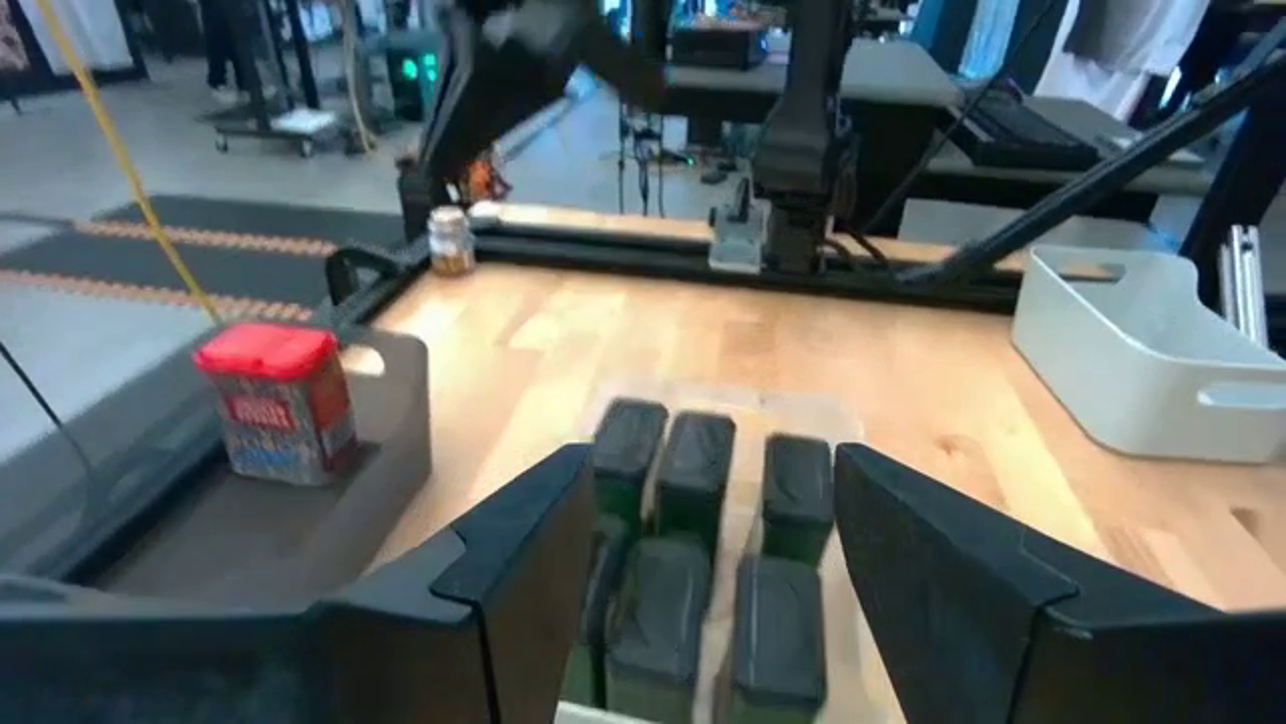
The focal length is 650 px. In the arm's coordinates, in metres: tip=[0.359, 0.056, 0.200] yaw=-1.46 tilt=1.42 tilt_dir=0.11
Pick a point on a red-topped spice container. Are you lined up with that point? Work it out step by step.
Red-topped spice container: at (270, 363)
Spot straight below the gripper: below the picture
Error right in the picture ≈ -0.214 m
Error up in the picture ≈ 0.223 m
Picture right, in the arm's axes = (cos(yaw), sin(yaw)) = (cos(-1.46), sin(-1.46)) = (0.111, -0.994)
Picture up, in the arm's axes = (-sin(yaw), cos(yaw)) = (0.994, 0.111)
Move = error right · picture right + error up · picture up = -0.214 · (0.111, -0.994) + 0.223 · (0.994, 0.111) = (0.198, 0.237) m
Goal = tip + move = (0.359, 0.056) + (0.198, 0.237) = (0.557, 0.293) m
Length of the move = √(0.198² + 0.237²) = 0.309 m
Lined up (within 0.02 m)? 0.309 ≥ 0.02, so no
